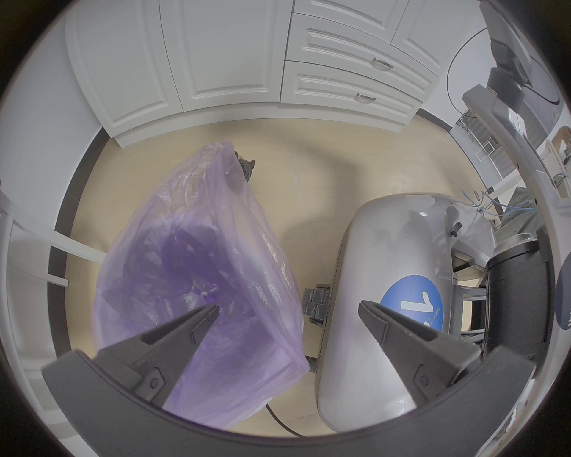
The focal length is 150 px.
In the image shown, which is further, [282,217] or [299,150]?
[299,150]

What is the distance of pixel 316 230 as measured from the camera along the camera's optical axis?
1.404 feet

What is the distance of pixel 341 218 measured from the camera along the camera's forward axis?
1.492 feet

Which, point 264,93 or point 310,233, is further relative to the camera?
point 264,93

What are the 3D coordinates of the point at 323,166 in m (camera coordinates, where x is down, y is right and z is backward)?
(-0.231, 0.139, -0.529)

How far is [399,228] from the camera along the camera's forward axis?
0.167m

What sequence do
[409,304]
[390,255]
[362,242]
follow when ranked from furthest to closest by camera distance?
[362,242], [390,255], [409,304]

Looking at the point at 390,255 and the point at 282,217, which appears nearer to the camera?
the point at 390,255

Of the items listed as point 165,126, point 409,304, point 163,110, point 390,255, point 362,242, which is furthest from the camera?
point 165,126

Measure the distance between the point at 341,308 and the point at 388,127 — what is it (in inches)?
41.27

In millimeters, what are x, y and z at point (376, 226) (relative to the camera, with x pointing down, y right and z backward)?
(-4, 117, -178)

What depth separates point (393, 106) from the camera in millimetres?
551

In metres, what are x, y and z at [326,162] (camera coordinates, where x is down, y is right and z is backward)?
(-0.251, 0.155, -0.539)

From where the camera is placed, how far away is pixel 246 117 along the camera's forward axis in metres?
0.583

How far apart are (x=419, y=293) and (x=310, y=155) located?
1.782ft

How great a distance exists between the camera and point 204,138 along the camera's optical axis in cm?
52.4

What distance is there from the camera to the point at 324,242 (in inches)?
16.41

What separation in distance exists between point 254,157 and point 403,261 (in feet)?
1.699

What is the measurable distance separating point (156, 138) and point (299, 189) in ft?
2.283

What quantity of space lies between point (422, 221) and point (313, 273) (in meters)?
0.272

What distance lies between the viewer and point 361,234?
0.184 metres

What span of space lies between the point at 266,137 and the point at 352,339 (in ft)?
2.159

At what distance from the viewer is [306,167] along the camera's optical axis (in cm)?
51.5
